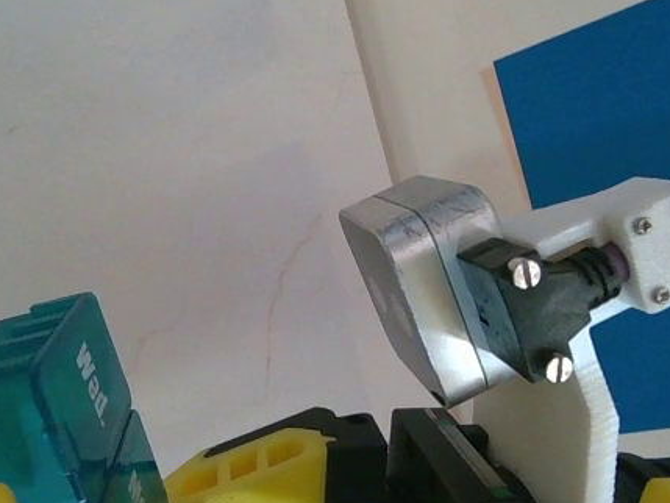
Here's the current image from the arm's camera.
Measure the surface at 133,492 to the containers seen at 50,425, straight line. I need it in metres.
About 0.033 m.
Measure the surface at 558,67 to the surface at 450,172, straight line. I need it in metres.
About 0.152 m.
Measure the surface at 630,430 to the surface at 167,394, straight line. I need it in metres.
About 0.520 m.
